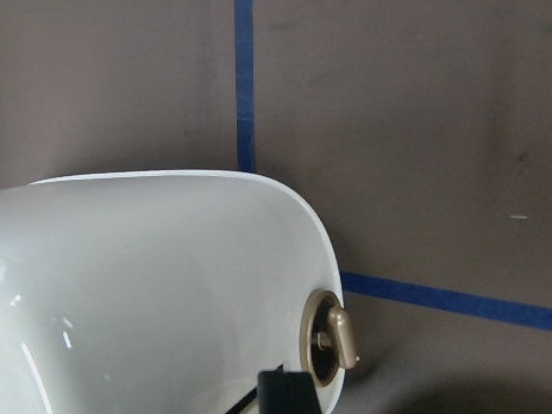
The distance from the camera to the spot at (356, 200) is 26 cm.
The distance from the camera to the spot at (73, 337) is 13 cm.
The distance from the camera to the spot at (150, 400) is 14 cm.
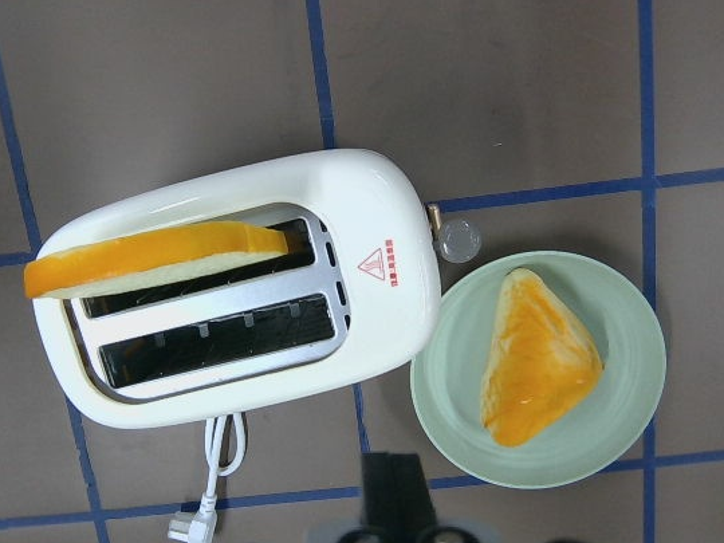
The distance from the camera to the spot at (302, 402) is 52 cm.
The distance from the camera to the spot at (361, 279) is 33 cm.
The distance from the camera to the spot at (595, 23) is 45 cm.
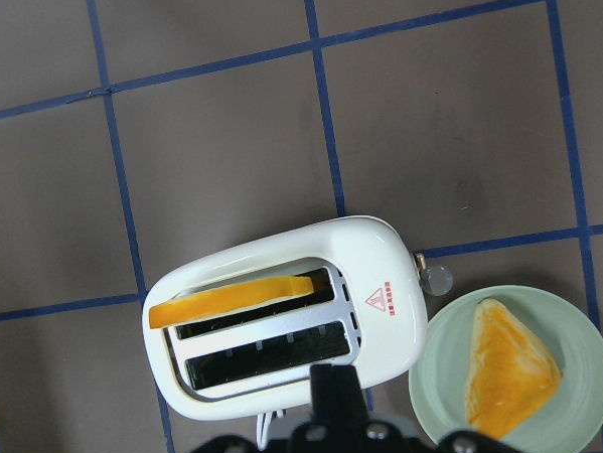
The distance from the camera to the spot at (223, 108) is 52 cm.
The distance from the camera to the spot at (137, 94) is 53 cm.
The distance from the camera to the spot at (434, 398) is 50 cm.
